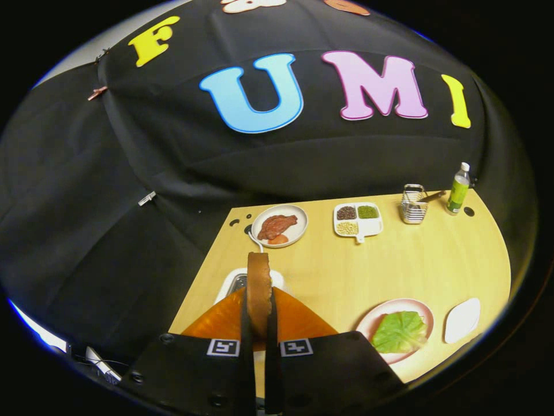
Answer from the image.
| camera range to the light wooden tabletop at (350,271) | 43.8 cm |
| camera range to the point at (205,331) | 7.3 cm |
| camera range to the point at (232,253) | 61.3 cm |
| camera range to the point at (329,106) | 50.1 cm |
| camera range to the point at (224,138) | 63.1 cm |
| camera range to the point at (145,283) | 61.6 cm |
